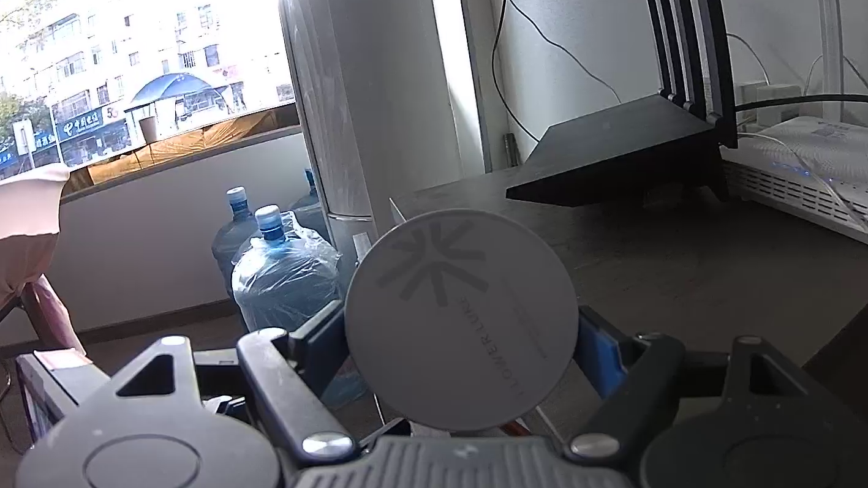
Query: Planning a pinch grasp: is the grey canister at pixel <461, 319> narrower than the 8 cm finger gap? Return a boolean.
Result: True
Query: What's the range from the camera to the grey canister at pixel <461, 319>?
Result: The camera is 12.1 cm from the grey canister at pixel <461, 319>.
